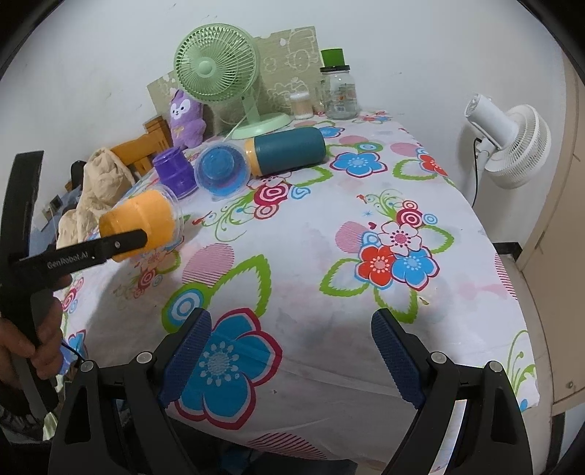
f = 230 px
Input: Measured from the camera, is the spot at (257, 113) farther than the spot at (171, 235)?
a. Yes b. No
Output: a.
Input: Please compute the straight-line distance between the spot at (171, 235) and the spot at (213, 421).
a. 11.8cm b. 18.6cm c. 29.4cm
Output: b.
Input: Looking at this photo, what's the depth of the spot at (385, 283)?
a. 70.1cm b. 148.1cm c. 15.7cm d. 33.2cm
Output: c.
Input: Check which of the spot at (213, 421) and the spot at (211, 122) is farther from the camera.
a. the spot at (213, 421) b. the spot at (211, 122)
Output: b.
